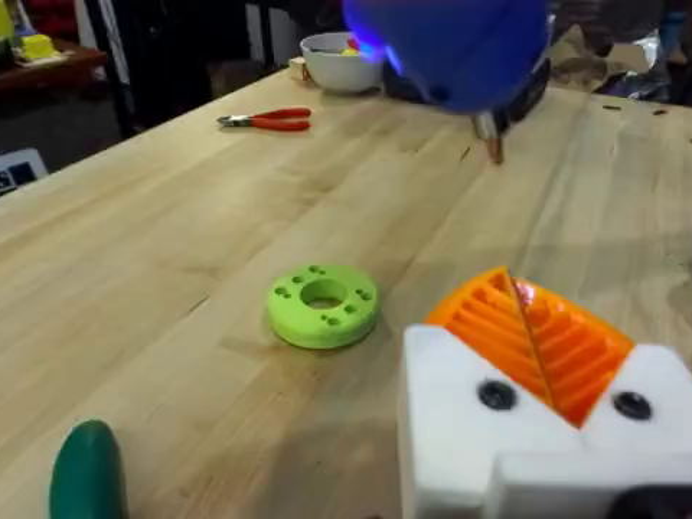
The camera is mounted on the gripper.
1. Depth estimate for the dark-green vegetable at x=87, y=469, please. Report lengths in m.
0.290 m
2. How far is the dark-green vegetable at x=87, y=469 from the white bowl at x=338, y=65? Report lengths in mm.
683 mm
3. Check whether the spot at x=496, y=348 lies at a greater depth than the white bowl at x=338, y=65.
Nope
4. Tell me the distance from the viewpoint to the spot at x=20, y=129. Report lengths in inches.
125.3 in
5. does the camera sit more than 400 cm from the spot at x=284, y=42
Nope
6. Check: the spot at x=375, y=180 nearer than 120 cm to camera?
Yep
